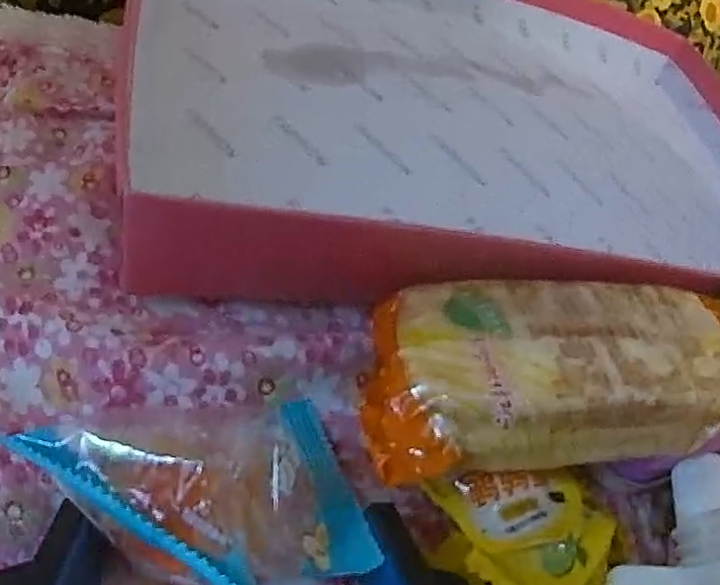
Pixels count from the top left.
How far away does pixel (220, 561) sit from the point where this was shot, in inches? 3.7 inches
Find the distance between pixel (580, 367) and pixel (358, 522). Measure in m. 0.052 meters
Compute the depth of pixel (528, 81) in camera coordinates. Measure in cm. 25.2 centimeters
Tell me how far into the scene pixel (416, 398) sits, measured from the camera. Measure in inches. 4.4 inches
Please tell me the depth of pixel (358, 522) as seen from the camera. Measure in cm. 10.4 centimeters
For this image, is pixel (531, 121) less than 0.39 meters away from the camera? yes
